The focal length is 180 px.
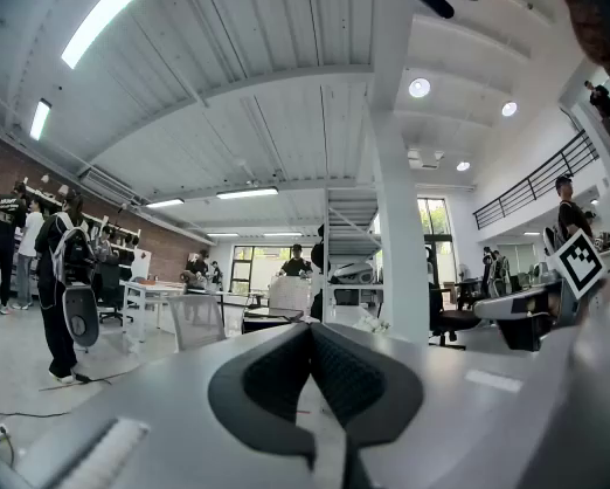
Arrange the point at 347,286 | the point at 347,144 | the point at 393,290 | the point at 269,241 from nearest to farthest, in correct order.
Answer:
the point at 393,290 < the point at 347,286 < the point at 347,144 < the point at 269,241

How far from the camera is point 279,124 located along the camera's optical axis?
2.011 metres

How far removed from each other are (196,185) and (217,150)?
1.408 metres

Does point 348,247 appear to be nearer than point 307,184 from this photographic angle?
Yes

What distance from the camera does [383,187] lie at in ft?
4.001

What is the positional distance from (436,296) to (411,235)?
899 mm

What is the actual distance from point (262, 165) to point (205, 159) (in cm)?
101.7

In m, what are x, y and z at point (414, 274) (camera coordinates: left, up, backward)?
(-0.717, -0.201, -1.040)

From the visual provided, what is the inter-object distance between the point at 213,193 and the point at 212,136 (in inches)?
62.36

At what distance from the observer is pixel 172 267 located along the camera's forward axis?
4.919m

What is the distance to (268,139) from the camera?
2.280 m

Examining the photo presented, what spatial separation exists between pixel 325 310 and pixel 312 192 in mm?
2923

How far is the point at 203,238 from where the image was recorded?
555.3 centimetres

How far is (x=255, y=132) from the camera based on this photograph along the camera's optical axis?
2143 millimetres

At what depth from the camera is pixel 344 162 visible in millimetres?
2685

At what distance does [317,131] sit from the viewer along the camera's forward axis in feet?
6.933

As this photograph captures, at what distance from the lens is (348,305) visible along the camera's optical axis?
10.689 ft

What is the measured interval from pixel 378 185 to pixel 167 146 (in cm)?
316.5

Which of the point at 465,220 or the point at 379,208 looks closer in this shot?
the point at 379,208

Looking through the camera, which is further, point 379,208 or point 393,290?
point 379,208

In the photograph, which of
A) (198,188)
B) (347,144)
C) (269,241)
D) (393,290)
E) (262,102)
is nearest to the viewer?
(393,290)

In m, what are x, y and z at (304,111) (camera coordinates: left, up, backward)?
(0.015, 1.598, -1.809)

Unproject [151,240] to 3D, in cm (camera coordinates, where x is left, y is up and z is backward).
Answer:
(454.2, 8.4, -428.2)
